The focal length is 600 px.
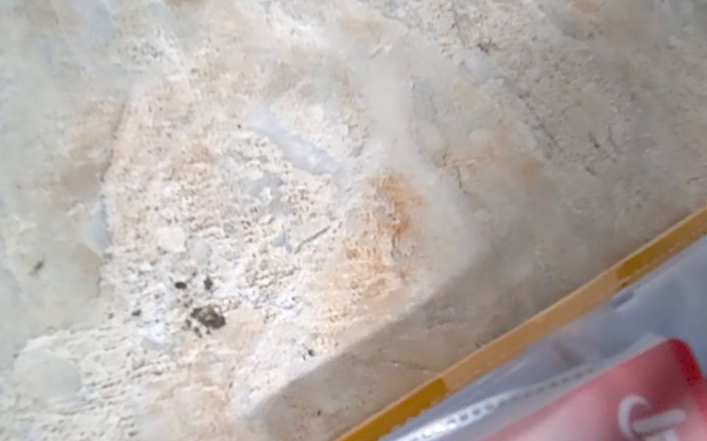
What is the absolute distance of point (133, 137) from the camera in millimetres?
113

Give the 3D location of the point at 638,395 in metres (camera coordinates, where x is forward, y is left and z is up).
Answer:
(0.085, -0.040, -0.024)

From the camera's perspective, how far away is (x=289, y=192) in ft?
0.394

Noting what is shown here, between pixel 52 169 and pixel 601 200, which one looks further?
pixel 601 200

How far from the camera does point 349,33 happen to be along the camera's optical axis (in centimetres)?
13.8

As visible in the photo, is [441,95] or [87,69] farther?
[441,95]

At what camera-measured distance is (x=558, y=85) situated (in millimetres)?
154

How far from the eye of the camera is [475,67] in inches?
5.78

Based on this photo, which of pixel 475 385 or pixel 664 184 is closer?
pixel 475 385

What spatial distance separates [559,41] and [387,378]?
92mm

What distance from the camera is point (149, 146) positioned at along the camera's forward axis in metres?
0.113

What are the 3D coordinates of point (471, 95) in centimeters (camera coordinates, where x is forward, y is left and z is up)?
(14.4, -2.6, 2.5)

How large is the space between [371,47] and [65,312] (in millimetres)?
82

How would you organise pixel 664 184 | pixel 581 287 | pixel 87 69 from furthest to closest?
pixel 664 184, pixel 581 287, pixel 87 69

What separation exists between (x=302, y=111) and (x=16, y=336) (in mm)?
68

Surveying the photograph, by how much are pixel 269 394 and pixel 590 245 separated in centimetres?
8.1

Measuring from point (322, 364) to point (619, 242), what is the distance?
78 millimetres

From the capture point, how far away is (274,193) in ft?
0.390

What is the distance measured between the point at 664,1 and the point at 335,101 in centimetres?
10.2

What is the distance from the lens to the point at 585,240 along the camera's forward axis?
0.465ft

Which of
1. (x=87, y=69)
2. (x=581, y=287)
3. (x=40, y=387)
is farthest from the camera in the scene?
(x=581, y=287)

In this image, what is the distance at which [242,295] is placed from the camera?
0.360 ft

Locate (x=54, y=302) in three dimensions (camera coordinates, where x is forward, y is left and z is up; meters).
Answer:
(0.098, 0.051, -0.013)
